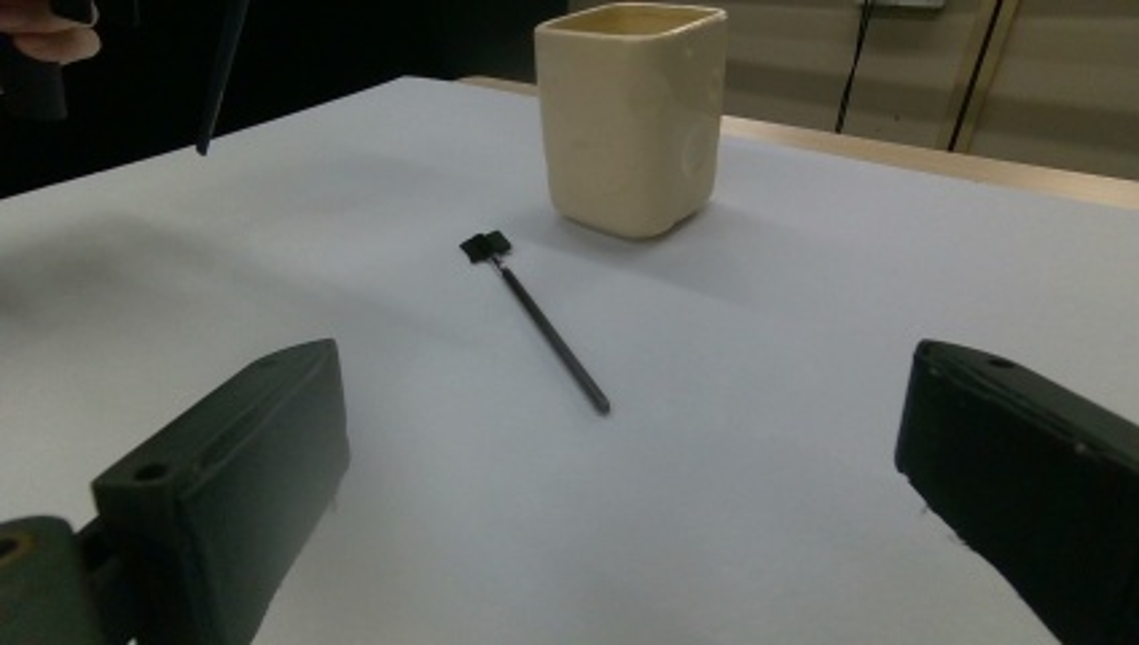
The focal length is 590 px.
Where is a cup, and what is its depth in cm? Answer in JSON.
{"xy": [627, 114], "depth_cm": 28.6}
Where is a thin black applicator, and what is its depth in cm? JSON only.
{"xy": [538, 318], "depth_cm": 27.8}
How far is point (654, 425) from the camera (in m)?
0.22
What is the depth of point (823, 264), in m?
0.30
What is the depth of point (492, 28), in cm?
128.4
